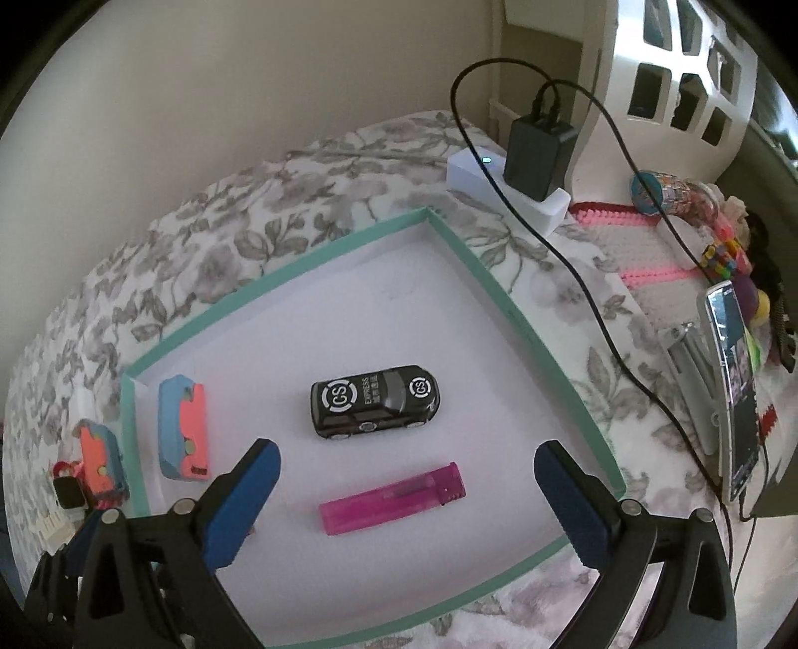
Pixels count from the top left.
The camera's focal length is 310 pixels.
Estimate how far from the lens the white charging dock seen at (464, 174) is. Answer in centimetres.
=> Approximately 24.2 cm.
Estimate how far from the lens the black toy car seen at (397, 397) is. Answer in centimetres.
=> Approximately 15.8 cm.
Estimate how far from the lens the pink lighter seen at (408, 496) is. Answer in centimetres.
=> Approximately 14.8 cm.
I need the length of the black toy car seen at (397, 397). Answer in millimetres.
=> Approximately 69 mm.
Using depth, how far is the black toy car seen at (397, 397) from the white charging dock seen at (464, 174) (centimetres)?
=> Approximately 21.1 cm.
